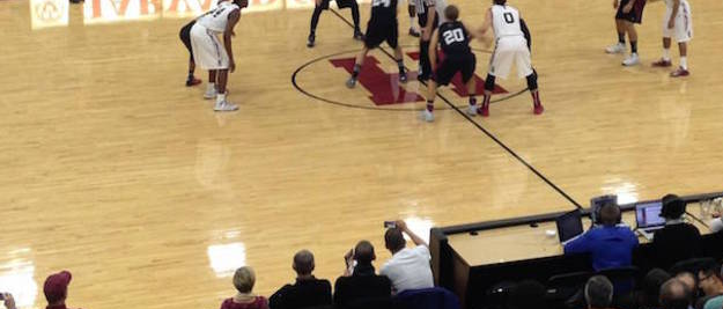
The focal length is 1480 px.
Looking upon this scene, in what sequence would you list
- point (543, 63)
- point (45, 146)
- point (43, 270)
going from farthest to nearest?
1. point (543, 63)
2. point (45, 146)
3. point (43, 270)

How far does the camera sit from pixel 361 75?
1847 centimetres

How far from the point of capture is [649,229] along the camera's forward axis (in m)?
11.1

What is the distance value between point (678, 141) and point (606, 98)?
1.85 meters

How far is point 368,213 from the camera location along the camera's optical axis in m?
13.5

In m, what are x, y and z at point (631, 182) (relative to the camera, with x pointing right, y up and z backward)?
(2.58, -0.27, -14.14)

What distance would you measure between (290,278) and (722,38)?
32.3 ft

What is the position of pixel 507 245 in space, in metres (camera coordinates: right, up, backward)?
(1.10, -0.69, -11.24)

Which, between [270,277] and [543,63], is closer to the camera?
[270,277]

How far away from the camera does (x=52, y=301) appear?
30.8 feet

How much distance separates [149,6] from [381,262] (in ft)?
37.0

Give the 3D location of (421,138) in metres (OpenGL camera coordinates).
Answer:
(0.65, 0.17, -15.89)

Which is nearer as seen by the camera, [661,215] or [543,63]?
[661,215]

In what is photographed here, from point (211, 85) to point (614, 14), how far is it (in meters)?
6.00

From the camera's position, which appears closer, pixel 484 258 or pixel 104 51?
pixel 484 258

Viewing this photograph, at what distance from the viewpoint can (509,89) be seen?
17757 mm

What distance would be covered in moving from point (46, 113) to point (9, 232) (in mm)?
3853

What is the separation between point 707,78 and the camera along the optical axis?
58.8 ft

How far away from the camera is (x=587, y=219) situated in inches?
497

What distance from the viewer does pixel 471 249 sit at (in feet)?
36.8

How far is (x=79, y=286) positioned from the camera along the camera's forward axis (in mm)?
12019

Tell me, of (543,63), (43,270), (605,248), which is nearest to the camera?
(605,248)

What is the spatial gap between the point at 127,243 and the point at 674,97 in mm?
7151
